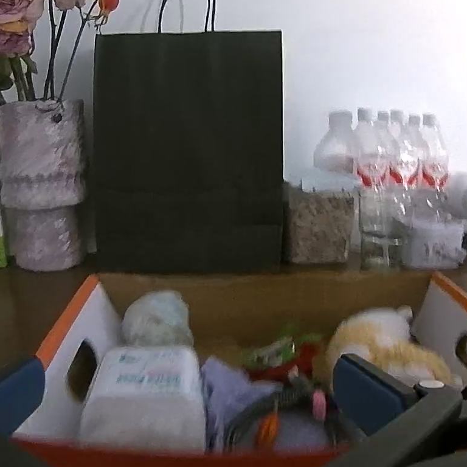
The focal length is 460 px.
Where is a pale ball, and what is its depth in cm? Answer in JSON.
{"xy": [157, 318], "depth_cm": 37.3}
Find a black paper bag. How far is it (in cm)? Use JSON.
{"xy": [186, 149], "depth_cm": 59.5}
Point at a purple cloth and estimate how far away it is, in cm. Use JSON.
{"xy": [236, 393], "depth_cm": 30.2}
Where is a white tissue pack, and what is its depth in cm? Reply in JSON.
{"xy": [142, 386], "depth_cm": 24.4}
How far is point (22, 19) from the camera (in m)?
0.460
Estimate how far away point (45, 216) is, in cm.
62.2
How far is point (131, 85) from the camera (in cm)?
57.6
